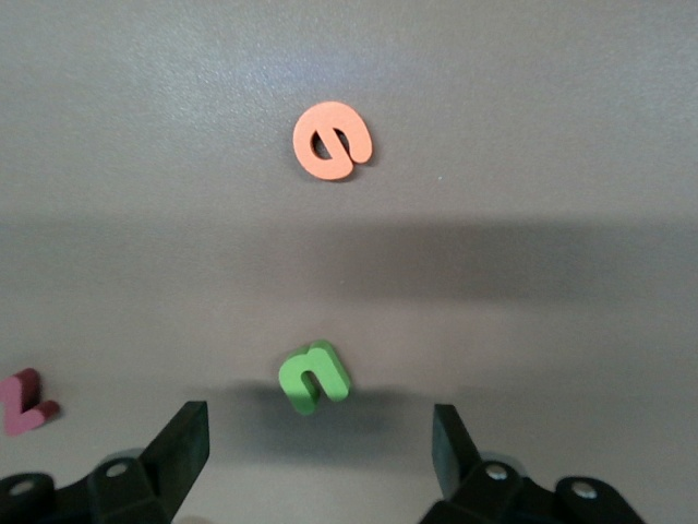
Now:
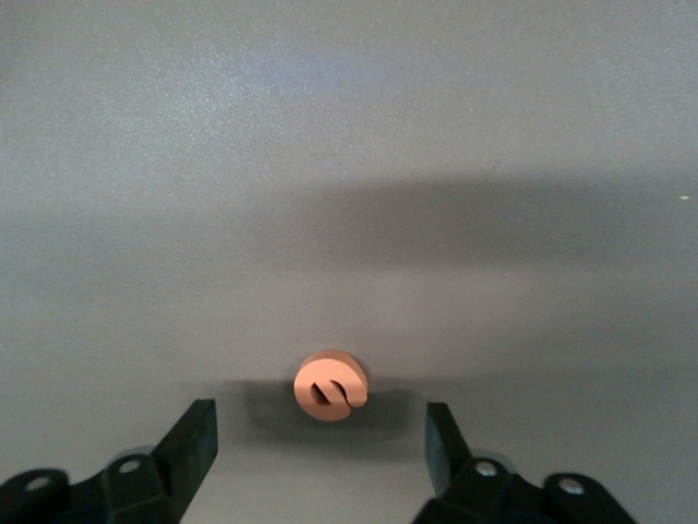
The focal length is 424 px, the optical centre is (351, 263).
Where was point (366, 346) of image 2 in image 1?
[374, 101]
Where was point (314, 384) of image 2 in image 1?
[315, 137]
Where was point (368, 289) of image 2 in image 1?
[381, 32]
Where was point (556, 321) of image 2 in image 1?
[581, 80]
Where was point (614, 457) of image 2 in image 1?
[629, 251]
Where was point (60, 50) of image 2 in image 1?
out of view
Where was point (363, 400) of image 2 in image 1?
[367, 155]
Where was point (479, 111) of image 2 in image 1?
out of view
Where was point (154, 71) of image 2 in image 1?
out of view
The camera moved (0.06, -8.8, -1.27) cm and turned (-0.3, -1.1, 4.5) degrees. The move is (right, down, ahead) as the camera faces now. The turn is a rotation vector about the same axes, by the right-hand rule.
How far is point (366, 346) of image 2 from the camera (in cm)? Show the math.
Same point in image 1: (374, 101)
Lens distortion: small
With the camera's turn undone = (374, 101) rotated by (0.3, 1.1, -4.5) degrees = (369, 97)
Disparity in y = 97 - 346 = -249 px
Pixels from centre = 97 - 263 = -166 px
Depth = (focal length * move down - pixels from centre * move ahead) / disparity = (424 * (-8.8) - (-166) * (-1.27)) / (-249) = (-3731.2 - 210.82) / (-249) = -3942.02 / (-249) = 15.8 cm
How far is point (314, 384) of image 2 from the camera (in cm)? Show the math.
Same point in image 1: (315, 137)
Lens distortion: small
With the camera's turn undone = (315, 137) rotated by (0.3, 1.1, -4.5) degrees = (313, 138)
Disparity in y = 138 - 384 = -246 px
Pixels from centre = 138 - 263 = -125 px
Depth = (focal length * move down - pixels from centre * move ahead) / disparity = (424 * (-8.8) - (-125) * (-1.27)) / (-246) = (-3731.2 - 158.75) / (-246) = -3889.95 / (-246) = 15.8 cm
